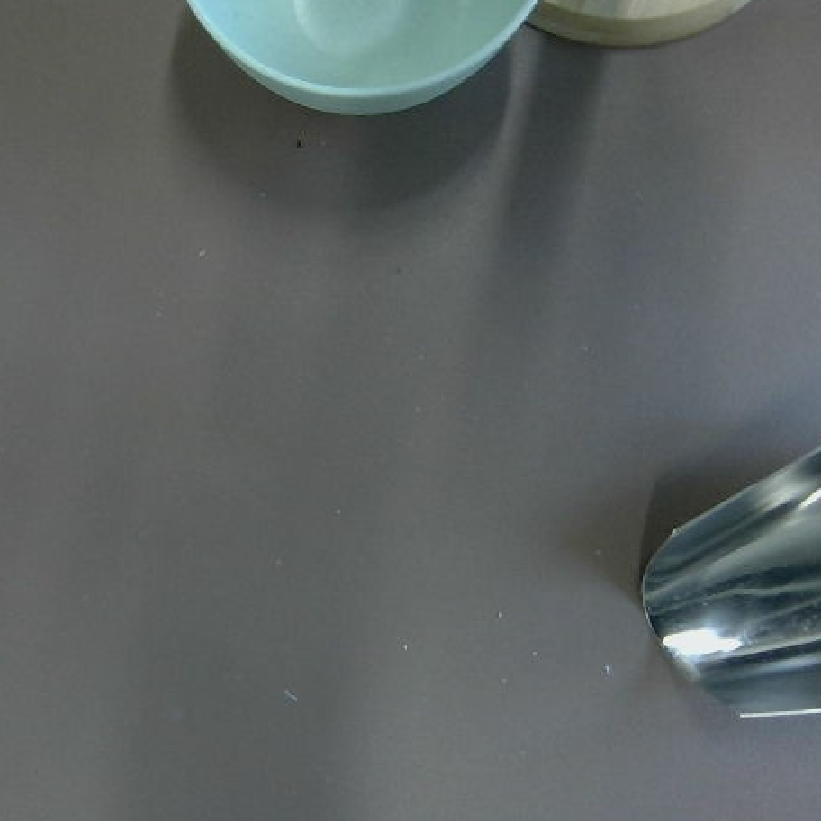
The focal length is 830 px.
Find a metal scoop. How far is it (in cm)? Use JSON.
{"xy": [771, 595], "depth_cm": 29.2}
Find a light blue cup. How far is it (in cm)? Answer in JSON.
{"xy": [344, 44], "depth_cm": 32.9}
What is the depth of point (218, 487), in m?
0.325
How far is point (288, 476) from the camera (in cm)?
32.4
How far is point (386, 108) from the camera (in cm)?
29.6
